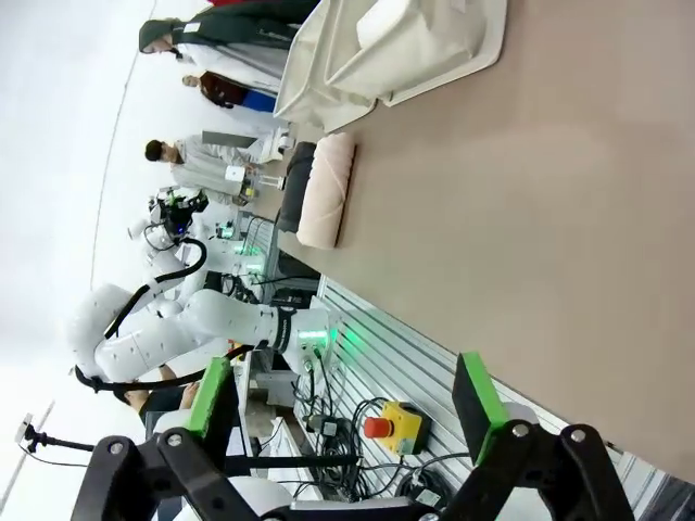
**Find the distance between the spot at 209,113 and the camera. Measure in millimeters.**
4688 millimeters

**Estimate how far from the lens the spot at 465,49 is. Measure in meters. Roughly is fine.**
0.38 meters

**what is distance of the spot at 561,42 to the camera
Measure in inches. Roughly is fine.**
12 inches

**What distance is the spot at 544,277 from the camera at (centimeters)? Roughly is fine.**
31 centimeters

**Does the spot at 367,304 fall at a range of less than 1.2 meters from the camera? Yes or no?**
yes

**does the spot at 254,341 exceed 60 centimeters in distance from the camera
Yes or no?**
yes

